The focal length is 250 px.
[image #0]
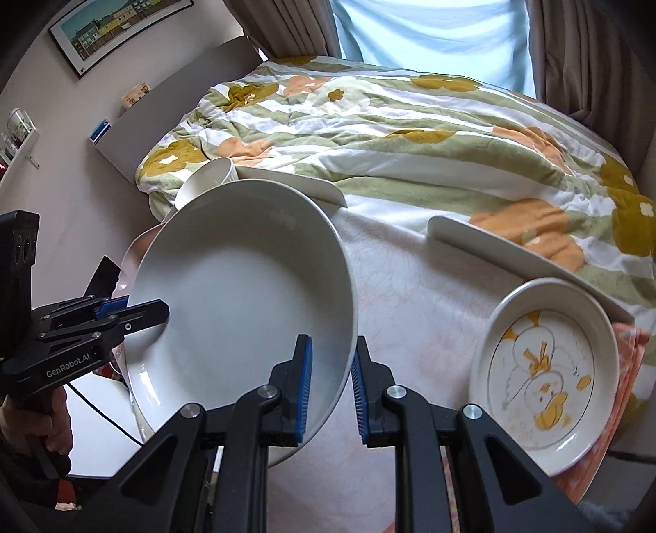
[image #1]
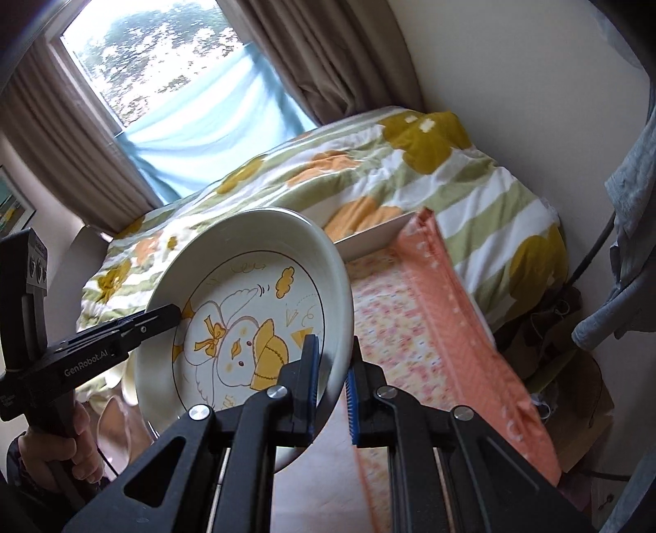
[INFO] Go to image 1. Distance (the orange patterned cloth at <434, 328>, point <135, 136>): 66 inches
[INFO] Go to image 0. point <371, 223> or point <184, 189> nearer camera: Point <371, 223>
